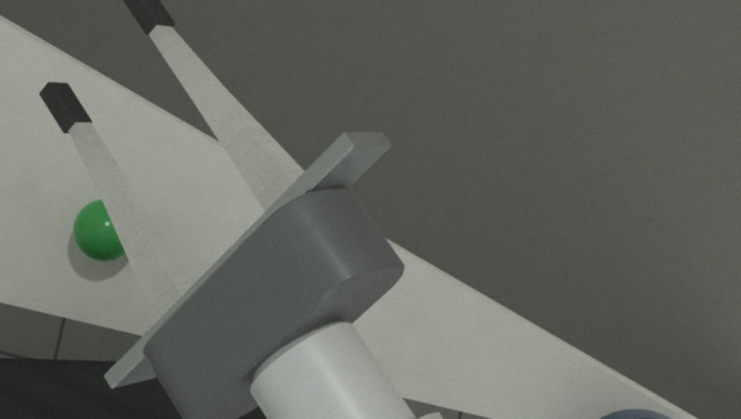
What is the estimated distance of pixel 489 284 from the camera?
1500mm

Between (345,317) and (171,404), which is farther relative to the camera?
(171,404)

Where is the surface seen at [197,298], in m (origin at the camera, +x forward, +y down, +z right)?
(0.397, 0.029, -0.056)

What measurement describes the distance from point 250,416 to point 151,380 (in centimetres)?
11.3

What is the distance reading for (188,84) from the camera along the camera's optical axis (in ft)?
1.368

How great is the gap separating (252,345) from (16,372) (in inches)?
15.54

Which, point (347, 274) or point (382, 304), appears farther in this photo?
point (382, 304)

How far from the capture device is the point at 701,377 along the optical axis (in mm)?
1506

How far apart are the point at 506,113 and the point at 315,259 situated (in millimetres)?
1138

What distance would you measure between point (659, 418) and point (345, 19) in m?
0.839

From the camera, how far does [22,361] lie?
770mm

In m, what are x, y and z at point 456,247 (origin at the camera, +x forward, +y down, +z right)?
(1.498, 0.047, 0.106)

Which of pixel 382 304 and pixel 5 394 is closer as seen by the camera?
pixel 5 394

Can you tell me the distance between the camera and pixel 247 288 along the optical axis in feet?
1.267

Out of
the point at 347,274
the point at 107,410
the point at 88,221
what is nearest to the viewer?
the point at 347,274

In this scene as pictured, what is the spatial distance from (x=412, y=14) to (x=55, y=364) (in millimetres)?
831

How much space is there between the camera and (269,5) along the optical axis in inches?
58.39

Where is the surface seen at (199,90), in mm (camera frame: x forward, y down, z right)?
(415, -41, -58)

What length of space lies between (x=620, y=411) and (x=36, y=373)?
1.197 ft

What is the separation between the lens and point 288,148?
4.893 feet

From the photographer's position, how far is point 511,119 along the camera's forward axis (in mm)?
1490

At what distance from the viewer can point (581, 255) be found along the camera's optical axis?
4.916 feet

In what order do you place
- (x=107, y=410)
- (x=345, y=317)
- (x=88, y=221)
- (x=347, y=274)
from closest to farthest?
(x=347, y=274), (x=345, y=317), (x=107, y=410), (x=88, y=221)
